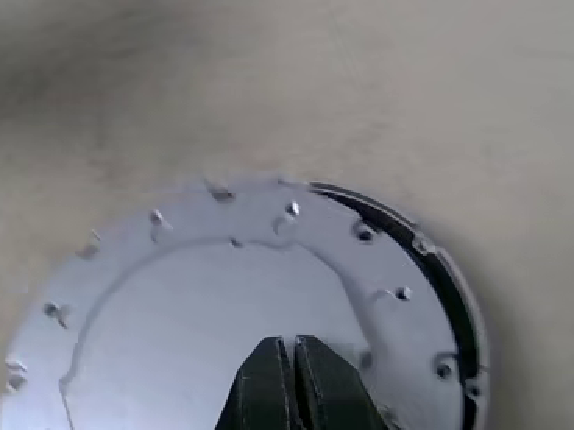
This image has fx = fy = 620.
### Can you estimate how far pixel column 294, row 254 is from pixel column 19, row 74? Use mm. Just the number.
164

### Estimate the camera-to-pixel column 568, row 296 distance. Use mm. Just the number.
139

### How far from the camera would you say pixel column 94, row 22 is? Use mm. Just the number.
234

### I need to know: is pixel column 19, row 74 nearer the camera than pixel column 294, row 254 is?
no

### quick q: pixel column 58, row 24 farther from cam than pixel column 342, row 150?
yes

